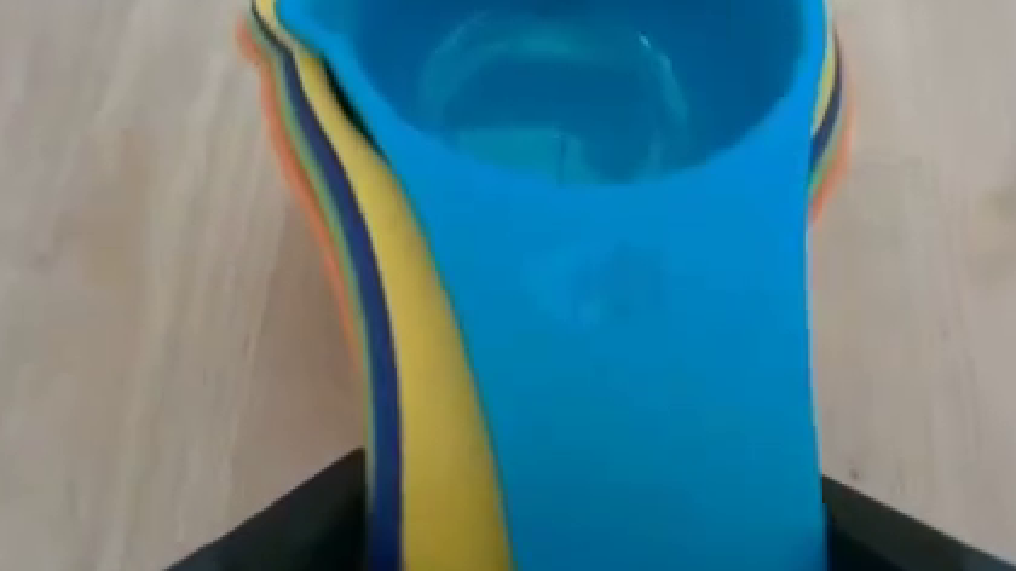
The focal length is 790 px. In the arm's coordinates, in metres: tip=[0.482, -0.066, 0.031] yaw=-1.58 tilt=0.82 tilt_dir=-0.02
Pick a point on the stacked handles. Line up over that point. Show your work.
Stacked handles: pixel (668, 511)
Going straight down, the gripper lands at: (553, 477)
Offset right in the picture ≈ 0.008 m
Offset up in the picture ≈ -0.012 m
Picture right, in the arm's axes = (cos(yaw), sin(yaw)) = (cos(-1.58), sin(-1.58)) = (-0.009, -1.000)
Picture up, in the arm's axes = (-sin(yaw), cos(yaw)) = (1.000, -0.009)
Move = offset right × picture right + offset up × picture up = 0.008 × (-0.009, -1.000) + (-0.012) × (1.000, -0.009) = (-0.012, -0.008) m
Goal = tip + move = (0.482, -0.066) + (-0.012, -0.008) = (0.470, -0.074) m
Distance to move = √((-0.012)² + (-0.008)²) = 0.014 m
Lined up before moving (within 0.02 m)? 0.014 < 0.02, so yes
